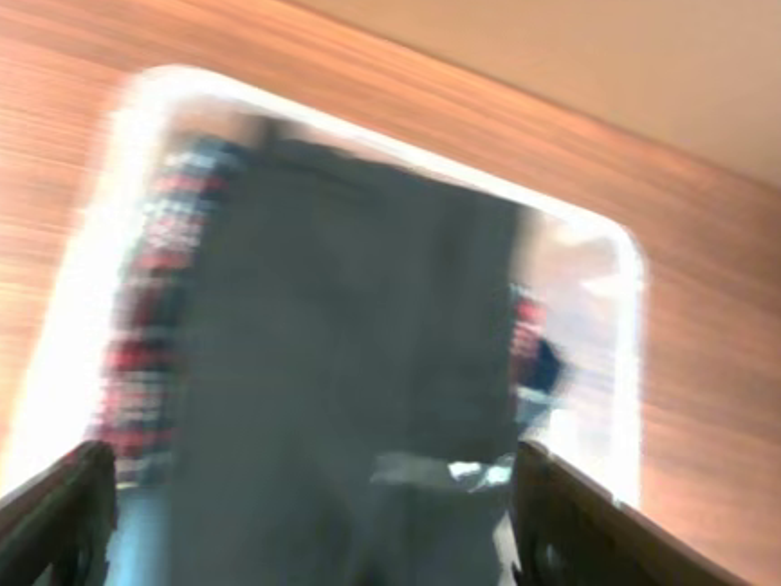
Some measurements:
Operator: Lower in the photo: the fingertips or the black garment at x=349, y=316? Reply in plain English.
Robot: In the photo, the fingertips appear lower than the black garment at x=349, y=316.
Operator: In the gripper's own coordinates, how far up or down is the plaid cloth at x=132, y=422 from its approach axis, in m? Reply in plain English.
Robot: The TCP, moving up or down in the tool frame to center on the plaid cloth at x=132, y=422, needs to go 0.100 meters down.
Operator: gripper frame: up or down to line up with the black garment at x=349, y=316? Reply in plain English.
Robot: In the tool frame, pointing straight at the black garment at x=349, y=316 requires the gripper to move down.
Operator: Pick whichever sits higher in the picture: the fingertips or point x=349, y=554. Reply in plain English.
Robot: In the picture, the fingertips appear higher than point x=349, y=554.
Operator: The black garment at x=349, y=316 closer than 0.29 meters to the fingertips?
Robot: yep
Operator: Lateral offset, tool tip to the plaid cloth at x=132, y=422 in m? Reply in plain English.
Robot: 0.079 meters to the left to line up with the plaid cloth at x=132, y=422.
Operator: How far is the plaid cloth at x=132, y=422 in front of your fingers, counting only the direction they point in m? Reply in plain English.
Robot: Approx. 0.124 meters.
